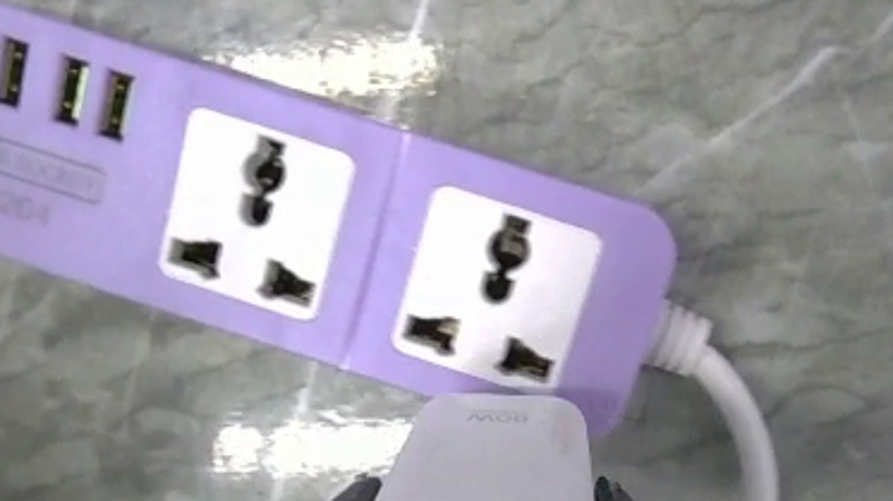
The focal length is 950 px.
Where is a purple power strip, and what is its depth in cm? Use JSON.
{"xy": [56, 180], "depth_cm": 18.7}
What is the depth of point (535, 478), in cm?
12.8
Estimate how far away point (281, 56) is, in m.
0.206
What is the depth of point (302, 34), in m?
0.204
